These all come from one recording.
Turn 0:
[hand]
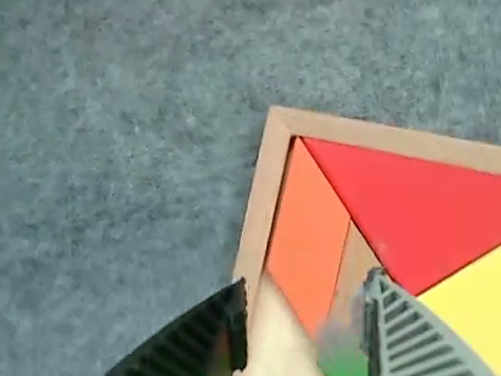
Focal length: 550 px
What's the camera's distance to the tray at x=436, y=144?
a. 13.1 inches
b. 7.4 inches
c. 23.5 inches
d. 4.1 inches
b
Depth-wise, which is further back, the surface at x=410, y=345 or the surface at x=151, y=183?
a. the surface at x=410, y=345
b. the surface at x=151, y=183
b
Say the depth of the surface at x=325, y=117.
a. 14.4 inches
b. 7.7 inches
b
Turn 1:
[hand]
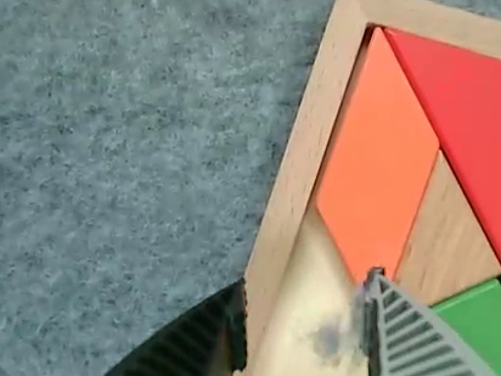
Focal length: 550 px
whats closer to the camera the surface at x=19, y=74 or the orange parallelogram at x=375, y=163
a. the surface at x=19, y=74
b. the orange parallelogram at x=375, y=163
b
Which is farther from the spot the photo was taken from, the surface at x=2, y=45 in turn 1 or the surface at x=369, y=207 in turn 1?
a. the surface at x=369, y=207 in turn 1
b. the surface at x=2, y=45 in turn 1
b
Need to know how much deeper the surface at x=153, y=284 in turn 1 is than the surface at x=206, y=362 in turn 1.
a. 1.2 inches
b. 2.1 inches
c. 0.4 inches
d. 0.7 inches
b
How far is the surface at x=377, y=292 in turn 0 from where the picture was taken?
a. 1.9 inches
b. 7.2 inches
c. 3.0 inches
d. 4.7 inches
d
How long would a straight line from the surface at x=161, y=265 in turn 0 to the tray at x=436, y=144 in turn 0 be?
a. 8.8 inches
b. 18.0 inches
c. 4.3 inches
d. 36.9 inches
c
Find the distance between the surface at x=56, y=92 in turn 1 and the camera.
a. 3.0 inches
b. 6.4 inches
b
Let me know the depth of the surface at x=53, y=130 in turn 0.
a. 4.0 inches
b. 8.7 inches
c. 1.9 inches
b
